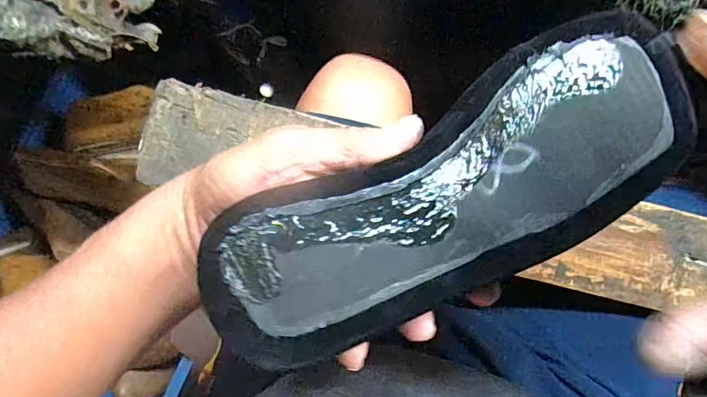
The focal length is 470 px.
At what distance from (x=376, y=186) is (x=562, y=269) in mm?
254

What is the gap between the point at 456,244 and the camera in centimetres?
22.0

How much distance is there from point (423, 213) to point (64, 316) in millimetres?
189

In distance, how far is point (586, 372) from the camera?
1.312ft

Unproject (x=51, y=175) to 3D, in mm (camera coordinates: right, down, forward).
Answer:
(-371, -28, 600)

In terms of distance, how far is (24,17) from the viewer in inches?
12.15

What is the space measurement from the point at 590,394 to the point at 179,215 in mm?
361

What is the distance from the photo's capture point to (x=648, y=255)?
0.397 m

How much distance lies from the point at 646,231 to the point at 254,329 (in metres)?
0.353

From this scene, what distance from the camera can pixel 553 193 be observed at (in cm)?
23.5

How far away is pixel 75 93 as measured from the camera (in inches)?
30.23

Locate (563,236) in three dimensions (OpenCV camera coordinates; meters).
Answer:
(0.107, 0.019, 0.238)

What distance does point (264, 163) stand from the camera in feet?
0.741

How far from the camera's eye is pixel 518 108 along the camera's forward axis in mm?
237

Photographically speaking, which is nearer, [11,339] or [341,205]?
[341,205]

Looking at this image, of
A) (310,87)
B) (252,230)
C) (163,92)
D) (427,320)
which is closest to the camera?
(252,230)

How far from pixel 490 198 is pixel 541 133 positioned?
4.7 centimetres

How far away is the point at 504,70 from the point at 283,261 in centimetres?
14.6

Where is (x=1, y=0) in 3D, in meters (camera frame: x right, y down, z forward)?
(-0.216, -0.121, 0.299)

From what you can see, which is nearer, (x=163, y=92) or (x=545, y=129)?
(x=545, y=129)

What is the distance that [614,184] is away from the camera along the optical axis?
23.7cm

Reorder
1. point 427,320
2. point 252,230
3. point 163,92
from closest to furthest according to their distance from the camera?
point 252,230, point 427,320, point 163,92

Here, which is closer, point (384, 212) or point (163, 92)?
point (384, 212)
